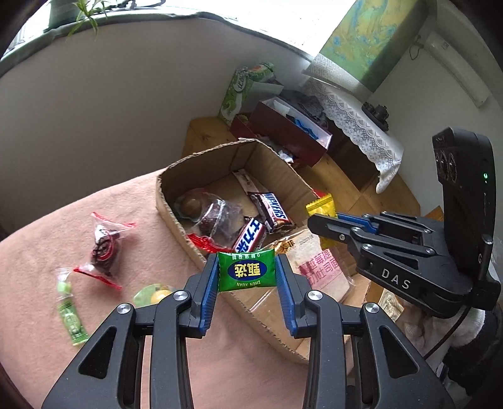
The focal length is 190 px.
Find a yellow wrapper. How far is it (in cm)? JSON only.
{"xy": [320, 204], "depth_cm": 16.6}
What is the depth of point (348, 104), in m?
0.828
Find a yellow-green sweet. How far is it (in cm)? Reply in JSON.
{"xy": [152, 294], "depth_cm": 17.1}
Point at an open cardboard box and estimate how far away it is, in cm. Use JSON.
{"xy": [201, 157], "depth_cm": 21.6}
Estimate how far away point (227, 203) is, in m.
0.229
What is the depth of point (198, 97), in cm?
66.0
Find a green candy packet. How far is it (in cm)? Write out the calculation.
Location: (246, 269)
Opposite edges: (245, 252), (247, 288)
Size in pixels = sqrt((247 - 245)^2 + (288 - 252)^2) = 36 px
Actual size: about 2.2 cm
Depth = focal length * actual size / size in pixels = 190 * 2.2 / 36 = 11.6 cm
